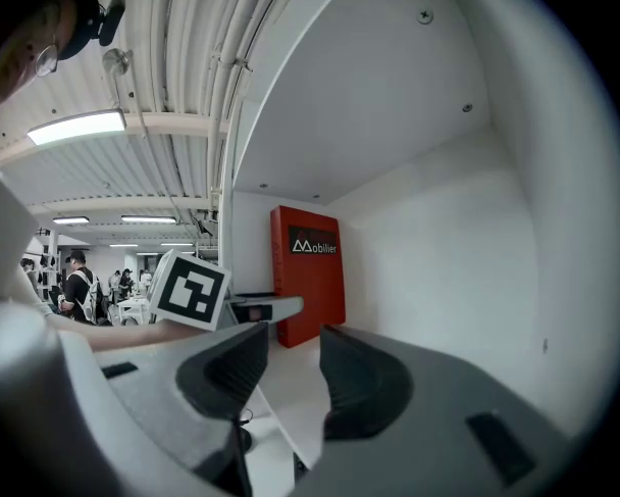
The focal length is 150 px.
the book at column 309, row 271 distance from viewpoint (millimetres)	308
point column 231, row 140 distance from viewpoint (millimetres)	289
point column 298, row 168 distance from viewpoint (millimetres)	246
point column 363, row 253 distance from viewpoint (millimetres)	313
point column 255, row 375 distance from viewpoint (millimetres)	75
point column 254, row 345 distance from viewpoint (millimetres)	80
